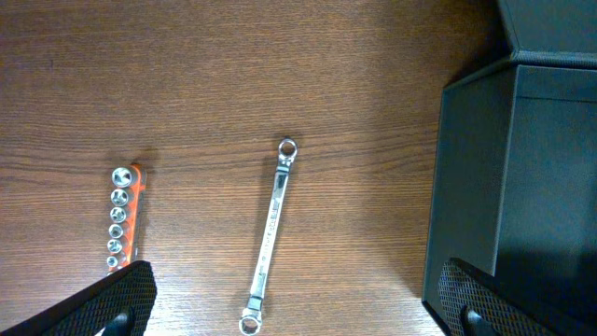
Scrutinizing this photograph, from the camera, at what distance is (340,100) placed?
0.813 feet

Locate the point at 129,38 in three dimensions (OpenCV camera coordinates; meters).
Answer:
(-0.141, -0.108, 0.248)

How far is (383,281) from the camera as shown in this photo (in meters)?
0.256

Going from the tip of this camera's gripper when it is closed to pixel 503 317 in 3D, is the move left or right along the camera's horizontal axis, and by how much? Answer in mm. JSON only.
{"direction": "right", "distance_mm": 47}

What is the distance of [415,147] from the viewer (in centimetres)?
24.9

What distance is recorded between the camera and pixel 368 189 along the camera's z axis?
0.826 ft

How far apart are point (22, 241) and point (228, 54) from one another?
240 millimetres

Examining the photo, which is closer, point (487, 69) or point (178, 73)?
point (487, 69)

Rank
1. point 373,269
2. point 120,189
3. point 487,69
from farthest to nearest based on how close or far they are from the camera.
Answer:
point 373,269
point 120,189
point 487,69

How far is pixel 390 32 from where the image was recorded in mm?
244

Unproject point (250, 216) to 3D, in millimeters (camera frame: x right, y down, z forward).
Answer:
(-41, 40, 255)

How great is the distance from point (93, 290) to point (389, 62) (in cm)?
24.2

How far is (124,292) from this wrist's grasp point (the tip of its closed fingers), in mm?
48

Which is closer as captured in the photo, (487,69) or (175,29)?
(487,69)

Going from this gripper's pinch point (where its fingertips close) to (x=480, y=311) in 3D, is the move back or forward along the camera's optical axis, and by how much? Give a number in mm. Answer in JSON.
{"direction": "back", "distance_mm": 19}

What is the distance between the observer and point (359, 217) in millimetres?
253

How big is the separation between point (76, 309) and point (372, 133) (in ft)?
0.729

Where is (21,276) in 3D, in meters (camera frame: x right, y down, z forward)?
(-0.243, 0.094, 0.262)

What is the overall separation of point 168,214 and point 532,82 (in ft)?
0.942

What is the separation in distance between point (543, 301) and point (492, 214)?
148 millimetres

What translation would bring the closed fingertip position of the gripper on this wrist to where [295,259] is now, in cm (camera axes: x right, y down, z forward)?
(-0.3, 4.3, 16.1)

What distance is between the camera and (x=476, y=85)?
0.202 m

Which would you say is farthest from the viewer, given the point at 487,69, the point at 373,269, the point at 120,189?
the point at 373,269

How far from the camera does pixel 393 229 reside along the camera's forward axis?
253 mm

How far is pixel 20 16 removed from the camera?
0.249 m

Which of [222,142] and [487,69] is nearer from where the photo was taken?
[487,69]

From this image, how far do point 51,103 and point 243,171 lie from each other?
0.173m
